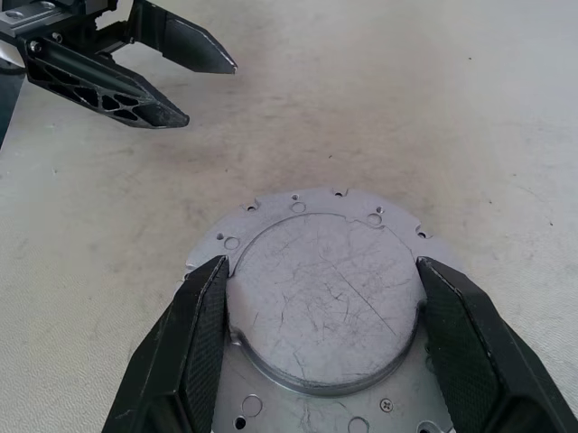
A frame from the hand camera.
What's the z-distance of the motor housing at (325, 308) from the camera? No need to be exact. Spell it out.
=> Ten centimetres.
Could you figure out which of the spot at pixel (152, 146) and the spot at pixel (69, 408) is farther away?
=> The spot at pixel (152, 146).
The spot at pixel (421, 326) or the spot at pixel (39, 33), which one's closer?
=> The spot at pixel (421, 326).
